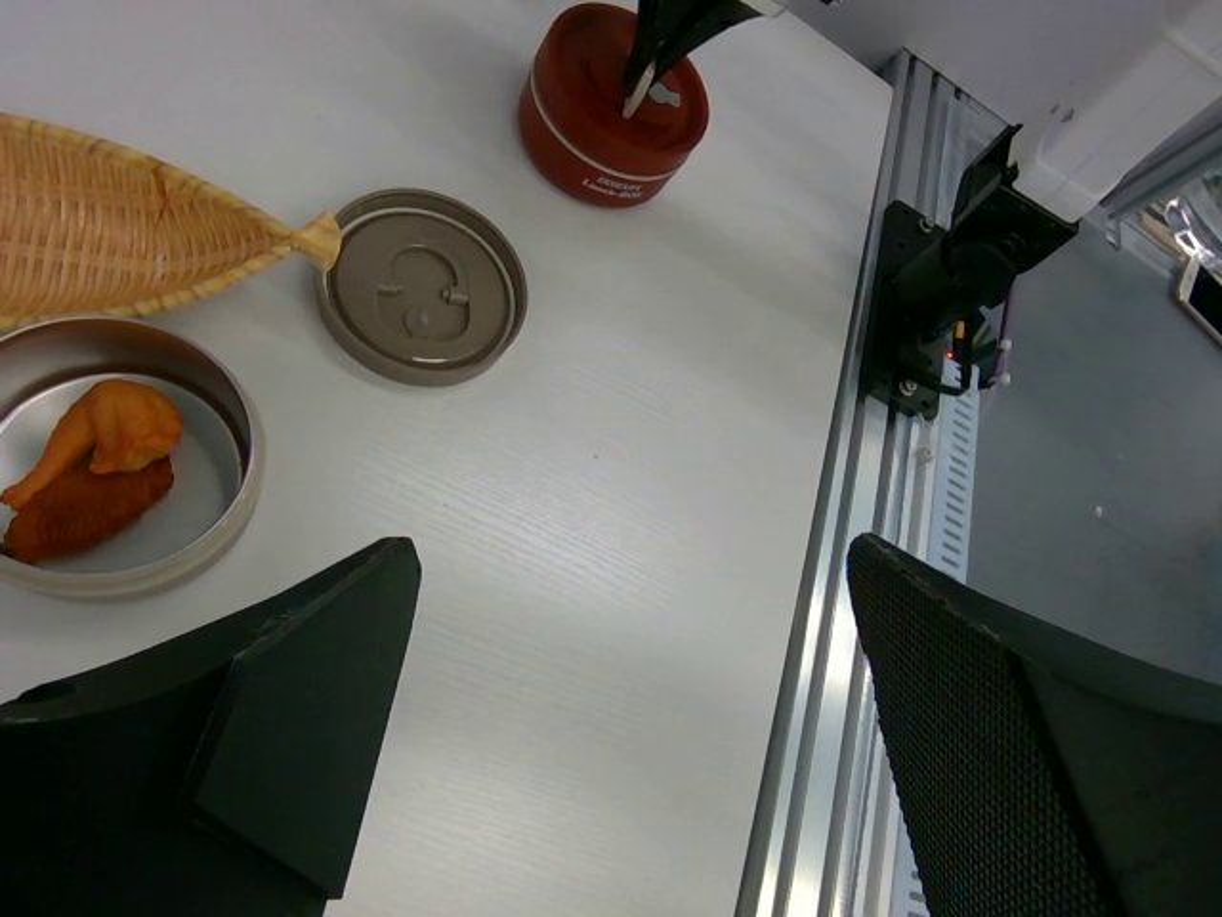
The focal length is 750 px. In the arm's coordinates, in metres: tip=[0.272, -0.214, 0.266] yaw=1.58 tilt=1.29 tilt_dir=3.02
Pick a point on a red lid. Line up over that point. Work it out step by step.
Red lid: at (583, 56)
Where the gripper would land: (429, 678)
Gap right in the image ≈ 0.045 m
Gap up in the image ≈ 0.360 m
Image right, in the arm's axes = (cos(yaw), sin(yaw)) = (cos(1.58), sin(1.58)) = (-0.009, 1.000)
Image up, in the arm's axes = (-sin(yaw), cos(yaw)) = (-1.000, -0.009)
Move = gap right × image right + gap up × image up = 0.045 × (-0.009, 1.000) + 0.360 × (-1.000, -0.009) = (-0.360, 0.042) m
New position = tip + move = (0.272, -0.214) + (-0.360, 0.042) = (-0.088, -0.172) m
Distance to move = √((-0.360)² + 0.042²) = 0.362 m
Lined up already (within 0.02 m)? 0.362 ≥ 0.02, so no
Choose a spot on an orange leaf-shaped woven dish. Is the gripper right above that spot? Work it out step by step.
Orange leaf-shaped woven dish: at (111, 230)
Where the gripper would land: (429, 678)
Gap right in the image ≈ -0.175 m
Gap up in the image ≈ 0.198 m
Image right, in the arm's axes = (cos(yaw), sin(yaw)) = (cos(1.58), sin(1.58)) = (-0.009, 1.000)
Image up, in the arm's axes = (-sin(yaw), cos(yaw)) = (-1.000, -0.009)
Move = gap right × image right + gap up × image up = -0.175 × (-0.009, 1.000) + 0.198 × (-1.000, -0.009) = (-0.196, -0.177) m
New position = tip + move = (0.272, -0.214) + (-0.196, -0.177) = (0.076, -0.391) m
Distance to move = √((-0.196)² + (-0.177)²) = 0.264 m
Lined up (within 0.02 m)? 0.264 ≥ 0.02, so no
